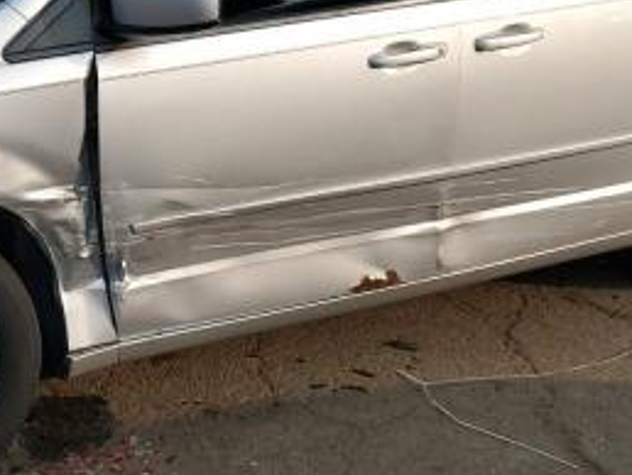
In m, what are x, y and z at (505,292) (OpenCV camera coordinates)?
(0.68, 0.20, 4.58)

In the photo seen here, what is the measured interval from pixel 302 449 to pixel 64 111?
1.18 m

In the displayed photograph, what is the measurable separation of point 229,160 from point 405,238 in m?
0.69

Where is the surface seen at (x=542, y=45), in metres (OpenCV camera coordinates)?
(0.66, -0.56, 3.65)

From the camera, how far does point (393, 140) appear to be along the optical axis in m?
3.43

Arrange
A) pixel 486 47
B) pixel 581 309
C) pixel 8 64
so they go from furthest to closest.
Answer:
pixel 581 309
pixel 486 47
pixel 8 64

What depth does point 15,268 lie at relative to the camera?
3095 mm

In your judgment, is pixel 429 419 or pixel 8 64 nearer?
pixel 8 64

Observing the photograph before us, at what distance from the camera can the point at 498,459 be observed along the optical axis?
3.48 meters

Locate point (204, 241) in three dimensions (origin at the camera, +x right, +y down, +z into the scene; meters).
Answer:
(-0.29, 0.01, 3.20)

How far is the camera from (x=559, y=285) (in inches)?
185

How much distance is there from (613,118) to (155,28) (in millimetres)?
1666

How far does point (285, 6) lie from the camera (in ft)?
10.5

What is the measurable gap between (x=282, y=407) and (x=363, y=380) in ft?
1.04

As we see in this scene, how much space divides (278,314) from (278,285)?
10 centimetres

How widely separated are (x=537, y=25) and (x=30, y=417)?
1.85 metres

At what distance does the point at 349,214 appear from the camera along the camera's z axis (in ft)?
11.3

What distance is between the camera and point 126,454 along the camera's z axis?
3330mm

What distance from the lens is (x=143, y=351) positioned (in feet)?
10.6

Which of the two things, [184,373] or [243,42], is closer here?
[243,42]

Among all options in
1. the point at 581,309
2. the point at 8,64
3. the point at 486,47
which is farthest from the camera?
the point at 581,309

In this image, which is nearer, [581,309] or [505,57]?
[505,57]

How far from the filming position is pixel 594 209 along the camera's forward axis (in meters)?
4.04
